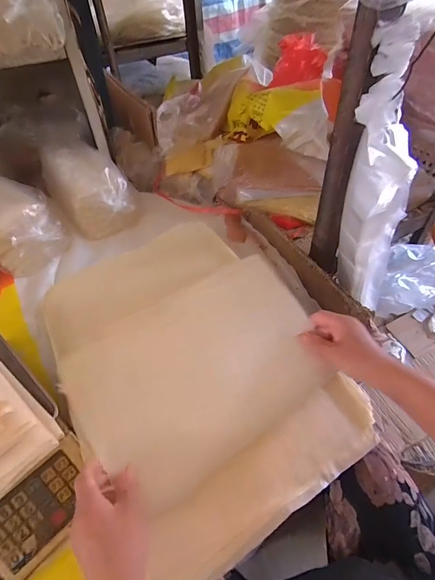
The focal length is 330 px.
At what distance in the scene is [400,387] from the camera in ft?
1.20

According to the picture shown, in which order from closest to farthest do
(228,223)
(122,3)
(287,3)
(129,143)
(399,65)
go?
(399,65) → (228,223) → (129,143) → (287,3) → (122,3)

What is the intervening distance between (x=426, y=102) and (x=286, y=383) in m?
0.89

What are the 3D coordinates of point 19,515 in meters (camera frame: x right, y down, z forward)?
(-0.230, 0.262, 0.381)

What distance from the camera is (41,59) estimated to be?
681 mm

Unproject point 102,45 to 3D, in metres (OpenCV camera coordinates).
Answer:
(-0.450, -0.954, 1.280)

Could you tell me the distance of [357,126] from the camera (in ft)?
1.43

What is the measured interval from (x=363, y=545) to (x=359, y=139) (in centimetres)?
56.1

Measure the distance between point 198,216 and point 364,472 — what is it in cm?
61.2

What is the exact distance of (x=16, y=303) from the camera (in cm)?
63.2

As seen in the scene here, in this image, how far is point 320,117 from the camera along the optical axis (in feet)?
2.30

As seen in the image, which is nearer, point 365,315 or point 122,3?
point 365,315

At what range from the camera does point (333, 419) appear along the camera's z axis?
44.0 cm

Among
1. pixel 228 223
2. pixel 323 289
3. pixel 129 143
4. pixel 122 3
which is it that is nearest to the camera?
pixel 323 289

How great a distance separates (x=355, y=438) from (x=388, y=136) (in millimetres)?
417

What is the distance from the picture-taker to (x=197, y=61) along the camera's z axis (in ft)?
4.78

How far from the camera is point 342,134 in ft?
1.52

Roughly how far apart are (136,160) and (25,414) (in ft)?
2.57

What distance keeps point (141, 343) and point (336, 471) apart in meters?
0.31

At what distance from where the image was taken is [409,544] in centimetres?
43.0

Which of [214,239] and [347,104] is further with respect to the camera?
[214,239]

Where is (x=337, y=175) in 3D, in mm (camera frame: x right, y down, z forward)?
(183, -175, 501)
